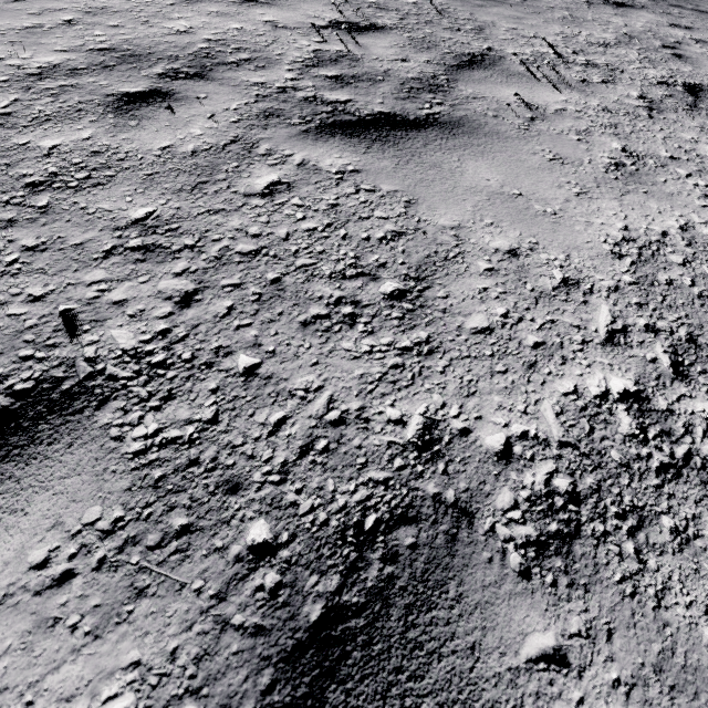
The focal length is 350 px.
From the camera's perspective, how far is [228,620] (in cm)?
79

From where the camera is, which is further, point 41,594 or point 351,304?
point 351,304

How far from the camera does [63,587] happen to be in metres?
0.79

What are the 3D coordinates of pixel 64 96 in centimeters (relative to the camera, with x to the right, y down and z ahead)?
(-161, -143, 196)

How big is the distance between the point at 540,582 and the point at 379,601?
413 millimetres

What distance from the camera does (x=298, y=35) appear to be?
9.62ft

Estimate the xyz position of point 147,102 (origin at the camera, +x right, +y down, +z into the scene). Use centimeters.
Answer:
(-117, -143, 201)

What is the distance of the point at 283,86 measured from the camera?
2.35m

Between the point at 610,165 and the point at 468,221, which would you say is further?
the point at 610,165

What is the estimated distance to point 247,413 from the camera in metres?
1.06

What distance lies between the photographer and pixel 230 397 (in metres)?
1.08

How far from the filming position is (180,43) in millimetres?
2561

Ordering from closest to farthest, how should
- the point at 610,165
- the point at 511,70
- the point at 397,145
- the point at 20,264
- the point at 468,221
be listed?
the point at 20,264 < the point at 468,221 < the point at 397,145 < the point at 610,165 < the point at 511,70

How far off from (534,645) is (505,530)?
24 cm

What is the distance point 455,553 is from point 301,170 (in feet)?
5.79

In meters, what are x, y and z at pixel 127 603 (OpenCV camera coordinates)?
(-0.50, 0.56, 0.79)

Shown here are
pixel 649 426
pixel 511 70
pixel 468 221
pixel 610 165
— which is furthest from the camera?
pixel 511 70

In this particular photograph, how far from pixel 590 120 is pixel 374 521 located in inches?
128

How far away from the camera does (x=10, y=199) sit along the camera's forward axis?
1460mm

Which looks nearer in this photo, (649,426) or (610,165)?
(649,426)

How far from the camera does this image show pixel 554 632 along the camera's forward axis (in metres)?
0.84

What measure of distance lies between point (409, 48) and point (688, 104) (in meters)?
2.50

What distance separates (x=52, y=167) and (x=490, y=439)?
2.16 meters
